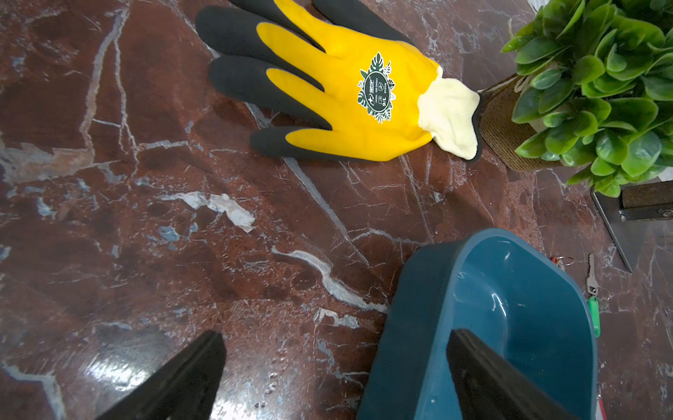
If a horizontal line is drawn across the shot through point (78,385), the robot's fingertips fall above it.
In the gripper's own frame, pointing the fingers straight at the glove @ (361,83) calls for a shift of 2cm right and 9cm up.
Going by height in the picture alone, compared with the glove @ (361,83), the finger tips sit lower.
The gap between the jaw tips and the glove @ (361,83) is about 16cm.
